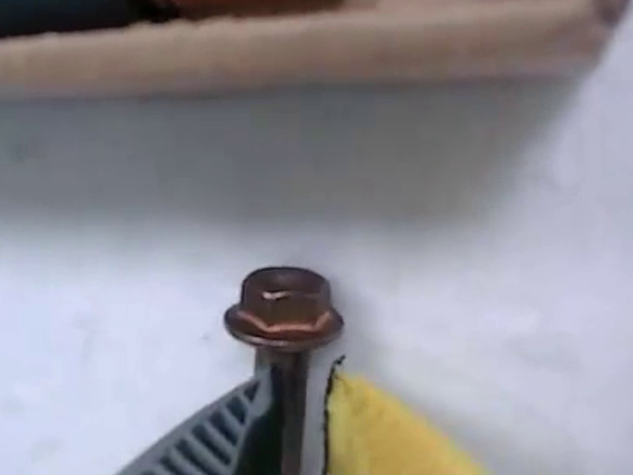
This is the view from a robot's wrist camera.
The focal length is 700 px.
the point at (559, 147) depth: 114 mm
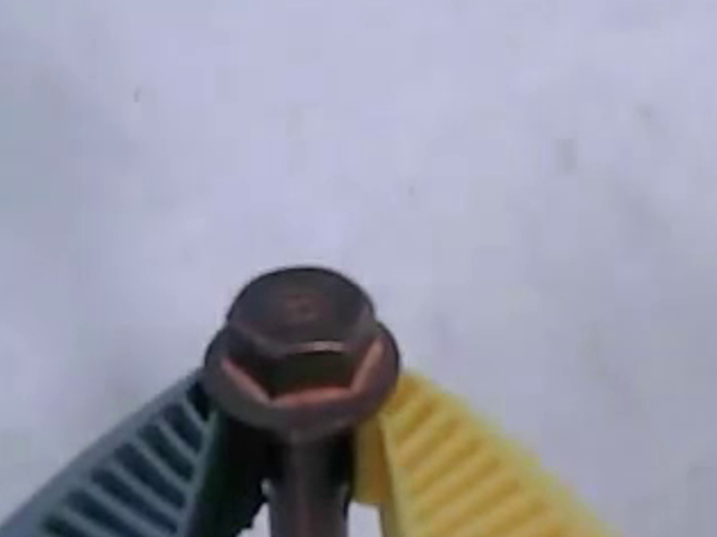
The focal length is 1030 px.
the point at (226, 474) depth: 109 mm
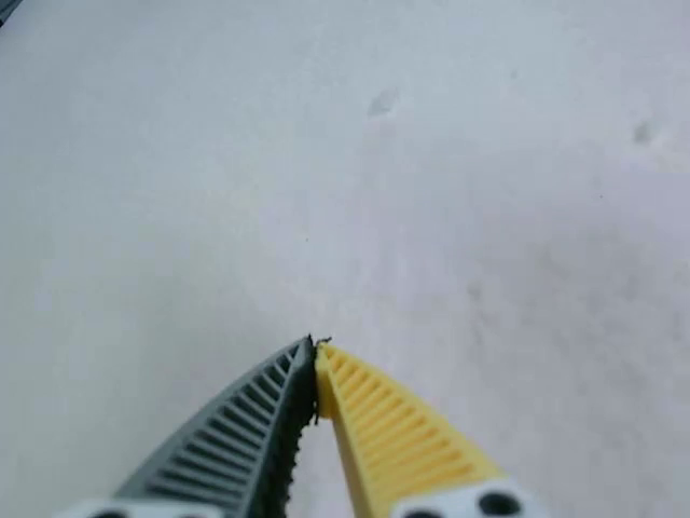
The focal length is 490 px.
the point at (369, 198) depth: 264 mm
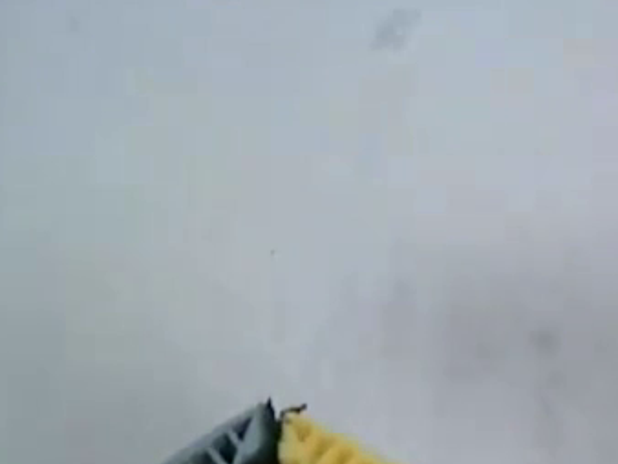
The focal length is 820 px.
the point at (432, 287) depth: 246 mm
